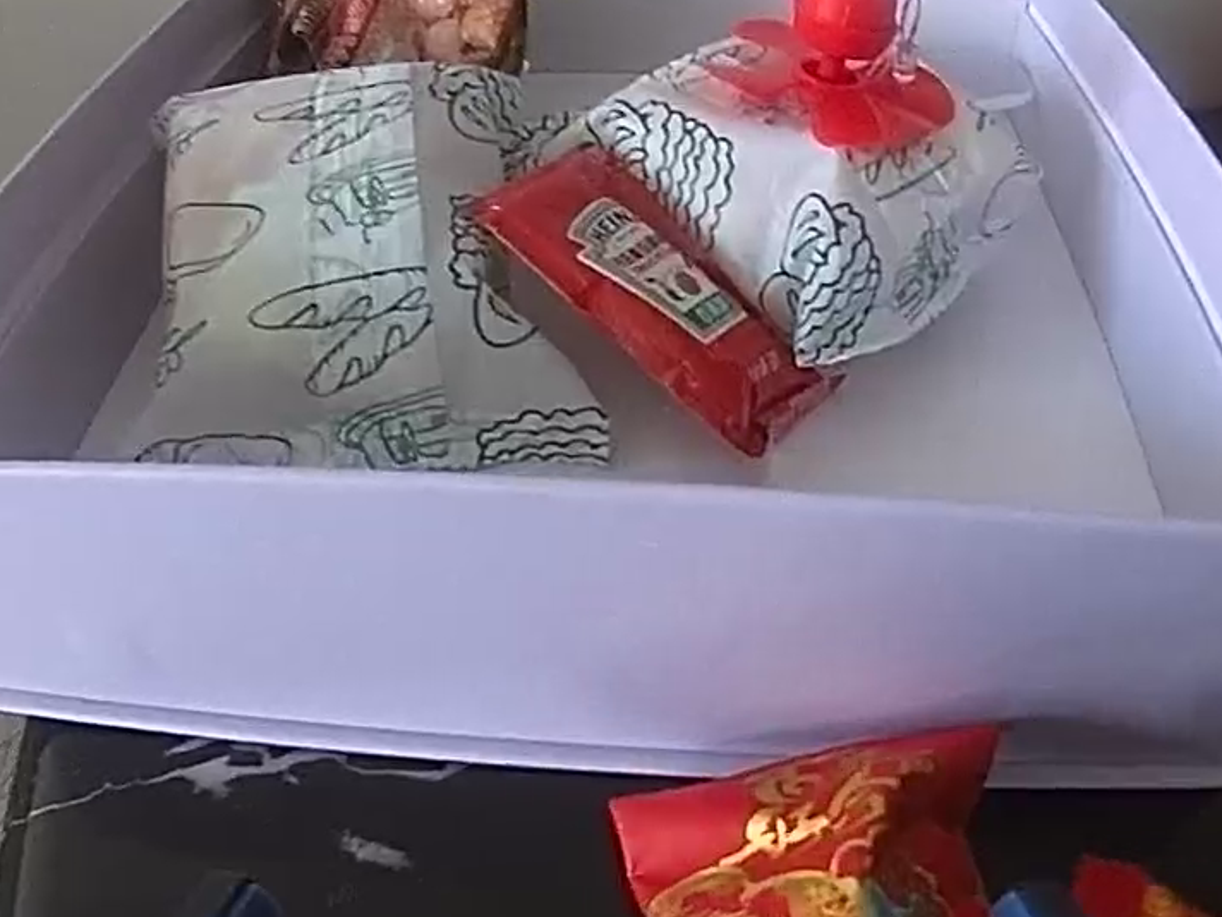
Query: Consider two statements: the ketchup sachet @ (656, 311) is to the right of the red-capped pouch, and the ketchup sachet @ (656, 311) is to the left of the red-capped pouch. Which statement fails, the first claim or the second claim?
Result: The first claim
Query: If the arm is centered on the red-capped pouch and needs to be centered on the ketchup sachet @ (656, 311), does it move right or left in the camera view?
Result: Left
